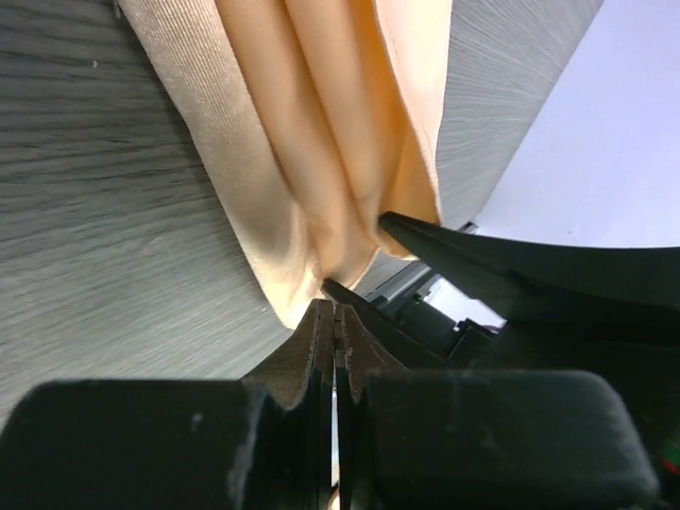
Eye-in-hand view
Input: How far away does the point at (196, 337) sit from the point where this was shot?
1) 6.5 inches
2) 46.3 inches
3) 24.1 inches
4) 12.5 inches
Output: 1) 6.5 inches
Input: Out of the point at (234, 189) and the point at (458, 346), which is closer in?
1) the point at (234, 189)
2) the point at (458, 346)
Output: 1) the point at (234, 189)
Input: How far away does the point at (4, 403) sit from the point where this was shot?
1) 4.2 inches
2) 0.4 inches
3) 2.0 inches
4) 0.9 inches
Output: 1) 4.2 inches
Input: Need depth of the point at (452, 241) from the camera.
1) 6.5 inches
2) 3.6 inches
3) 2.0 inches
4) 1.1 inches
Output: 1) 6.5 inches
